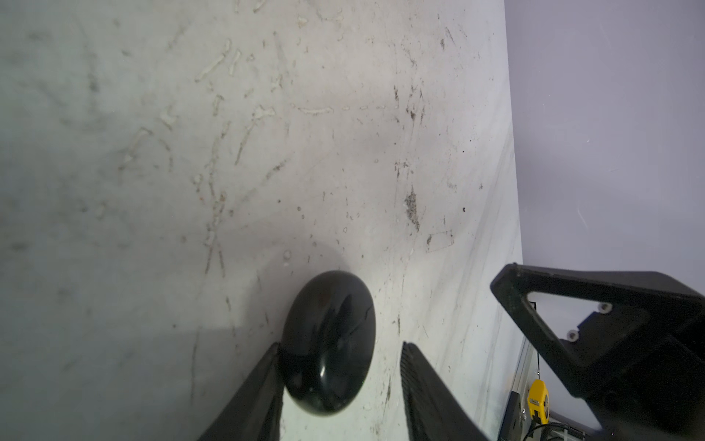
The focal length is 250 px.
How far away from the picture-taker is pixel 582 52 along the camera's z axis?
0.375 meters

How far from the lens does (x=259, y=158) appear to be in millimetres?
93

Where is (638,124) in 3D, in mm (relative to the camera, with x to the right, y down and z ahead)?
(427, -126, 361)

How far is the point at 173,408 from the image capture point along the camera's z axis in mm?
74

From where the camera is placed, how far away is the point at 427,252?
0.620 ft

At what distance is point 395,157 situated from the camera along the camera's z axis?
6.23 inches

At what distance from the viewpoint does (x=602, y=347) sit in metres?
0.119

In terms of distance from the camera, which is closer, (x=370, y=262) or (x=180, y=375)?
(x=180, y=375)

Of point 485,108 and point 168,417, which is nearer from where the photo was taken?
point 168,417

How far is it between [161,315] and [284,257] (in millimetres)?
42

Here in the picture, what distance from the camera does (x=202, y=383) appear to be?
3.14 inches

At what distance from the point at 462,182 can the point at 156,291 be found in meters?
0.245

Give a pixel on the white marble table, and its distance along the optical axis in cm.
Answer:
(267, 153), 9.6 cm

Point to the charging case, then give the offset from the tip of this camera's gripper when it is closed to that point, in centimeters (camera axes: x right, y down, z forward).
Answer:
(328, 344), offset (-0.5, -1.0, -0.9)

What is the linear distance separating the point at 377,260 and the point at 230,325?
83 mm

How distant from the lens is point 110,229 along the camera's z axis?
64 millimetres

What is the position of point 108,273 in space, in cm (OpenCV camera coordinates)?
(-6.1, 1.4, 6.4)

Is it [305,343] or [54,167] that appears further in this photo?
[305,343]

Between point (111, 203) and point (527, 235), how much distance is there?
0.614 metres
